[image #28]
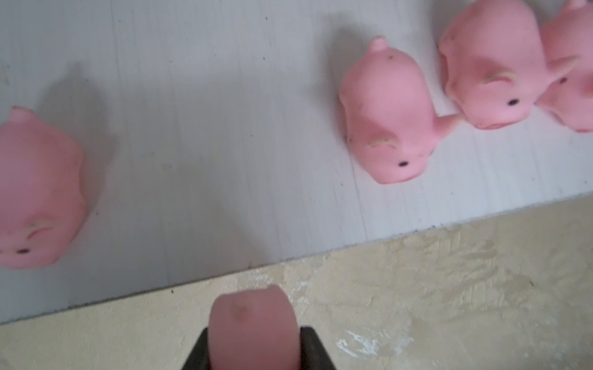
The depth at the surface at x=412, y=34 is 0.132m.
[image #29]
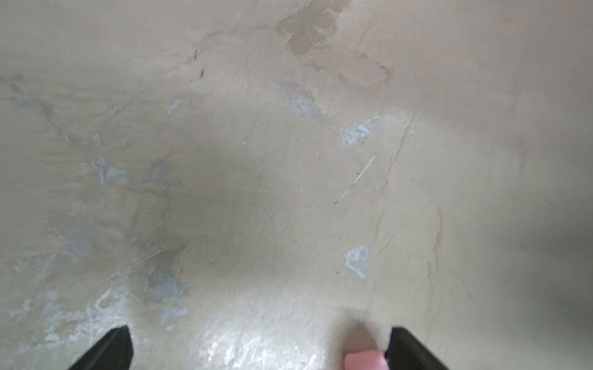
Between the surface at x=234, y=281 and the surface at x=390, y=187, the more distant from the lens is the surface at x=390, y=187.
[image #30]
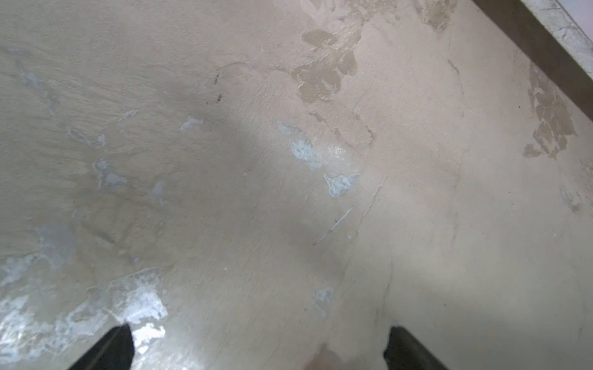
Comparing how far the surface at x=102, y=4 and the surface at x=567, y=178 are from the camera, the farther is the surface at x=567, y=178.
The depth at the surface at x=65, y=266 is 0.130m.
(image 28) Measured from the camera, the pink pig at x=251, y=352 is 0.084m away.
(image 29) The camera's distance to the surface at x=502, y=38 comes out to 0.223m.
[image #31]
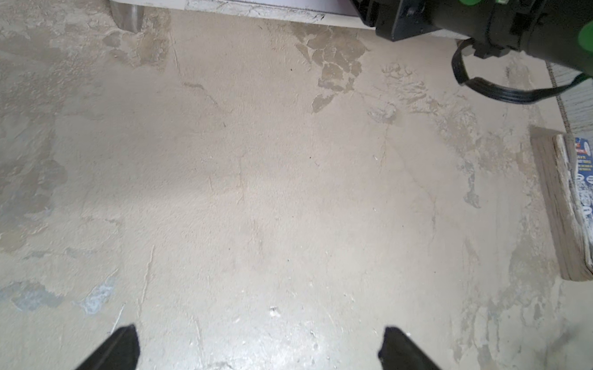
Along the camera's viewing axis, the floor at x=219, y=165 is 0.246m out.
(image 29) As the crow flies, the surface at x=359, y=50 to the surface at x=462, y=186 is 0.107m.
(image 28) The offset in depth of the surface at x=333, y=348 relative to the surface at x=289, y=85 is 0.071m.
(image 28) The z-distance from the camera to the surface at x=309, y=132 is 0.123m.
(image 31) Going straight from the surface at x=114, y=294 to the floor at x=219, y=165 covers 0.114m.
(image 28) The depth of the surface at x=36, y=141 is 0.085m.
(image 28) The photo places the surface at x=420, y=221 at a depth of 0.132m.
